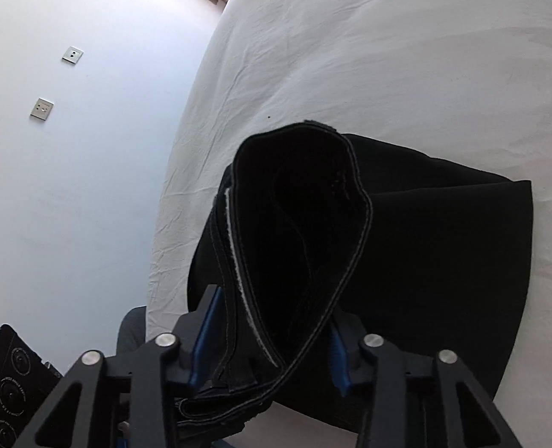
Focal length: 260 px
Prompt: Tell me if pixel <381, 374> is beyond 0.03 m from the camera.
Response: yes

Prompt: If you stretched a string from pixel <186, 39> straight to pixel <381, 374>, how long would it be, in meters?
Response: ~1.903 m

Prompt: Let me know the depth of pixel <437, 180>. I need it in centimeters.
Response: ~17.6 cm

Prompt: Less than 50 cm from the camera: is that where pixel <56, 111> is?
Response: no

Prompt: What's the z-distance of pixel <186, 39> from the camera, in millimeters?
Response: ~1349 mm

